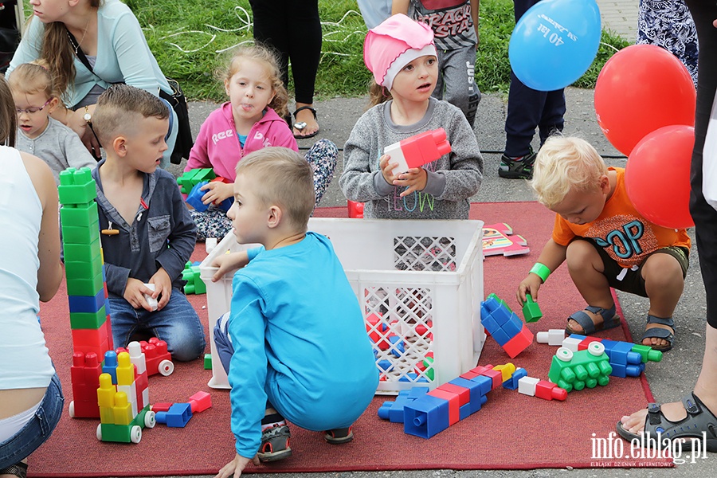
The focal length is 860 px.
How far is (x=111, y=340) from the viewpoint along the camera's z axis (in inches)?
105

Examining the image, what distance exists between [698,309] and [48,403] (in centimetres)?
232

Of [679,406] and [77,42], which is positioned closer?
[679,406]

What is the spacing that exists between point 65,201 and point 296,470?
1.02 meters

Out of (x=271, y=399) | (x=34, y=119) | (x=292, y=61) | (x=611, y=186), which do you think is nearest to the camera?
(x=271, y=399)

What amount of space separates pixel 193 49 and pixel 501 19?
8.69 feet

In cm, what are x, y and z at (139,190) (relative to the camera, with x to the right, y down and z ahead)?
(-80, -18, 313)

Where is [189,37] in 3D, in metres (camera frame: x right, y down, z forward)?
(-1.48, -1.76, 7.51)

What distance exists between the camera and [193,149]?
4.25 m

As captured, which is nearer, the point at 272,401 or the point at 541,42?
the point at 272,401

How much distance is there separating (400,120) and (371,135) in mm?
122

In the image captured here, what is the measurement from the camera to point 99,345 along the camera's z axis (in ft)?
8.43

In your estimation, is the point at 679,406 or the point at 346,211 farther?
the point at 346,211

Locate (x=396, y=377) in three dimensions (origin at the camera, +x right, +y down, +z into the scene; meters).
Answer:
(0.12, 0.45, 2.79)

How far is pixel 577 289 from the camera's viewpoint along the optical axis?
3451 mm

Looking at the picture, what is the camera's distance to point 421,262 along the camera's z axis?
3.25 meters

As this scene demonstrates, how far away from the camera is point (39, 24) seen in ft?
14.0

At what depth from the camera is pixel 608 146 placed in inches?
203

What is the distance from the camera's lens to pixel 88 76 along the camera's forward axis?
438cm

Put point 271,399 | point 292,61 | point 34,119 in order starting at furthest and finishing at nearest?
1. point 292,61
2. point 34,119
3. point 271,399

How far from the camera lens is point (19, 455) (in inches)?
86.5

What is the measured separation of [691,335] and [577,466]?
3.18ft

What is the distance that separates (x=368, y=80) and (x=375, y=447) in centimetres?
458
